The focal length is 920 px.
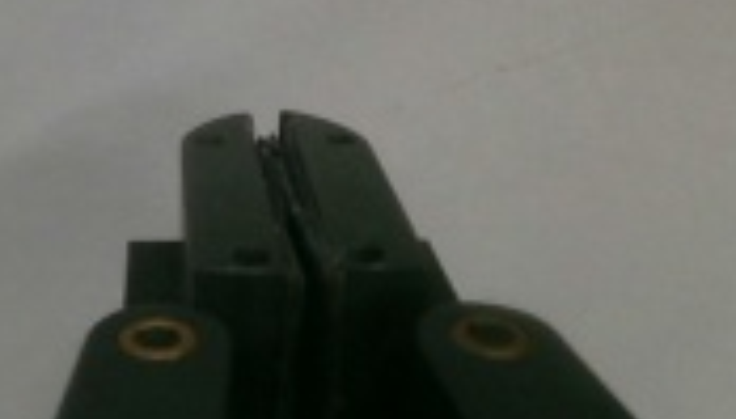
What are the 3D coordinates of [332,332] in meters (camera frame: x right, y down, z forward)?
(-0.003, 0.010, 0.079)

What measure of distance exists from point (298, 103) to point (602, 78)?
5.1cm

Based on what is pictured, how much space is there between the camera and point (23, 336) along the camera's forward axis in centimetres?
11.2

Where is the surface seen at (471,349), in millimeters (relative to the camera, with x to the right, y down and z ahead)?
(7, 11, 75)

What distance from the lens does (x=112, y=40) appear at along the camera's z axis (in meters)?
0.131

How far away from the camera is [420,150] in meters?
0.141

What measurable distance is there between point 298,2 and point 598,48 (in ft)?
0.165

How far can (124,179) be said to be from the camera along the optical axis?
124 mm

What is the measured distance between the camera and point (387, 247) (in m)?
0.081

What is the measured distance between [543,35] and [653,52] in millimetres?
19

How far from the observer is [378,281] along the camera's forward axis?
0.257 feet

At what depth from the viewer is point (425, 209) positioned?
137 mm

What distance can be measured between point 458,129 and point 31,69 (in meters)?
0.065

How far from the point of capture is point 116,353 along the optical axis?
68mm

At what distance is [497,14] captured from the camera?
0.510 ft

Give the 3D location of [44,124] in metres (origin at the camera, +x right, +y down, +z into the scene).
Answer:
(-0.045, -0.012, 0.123)
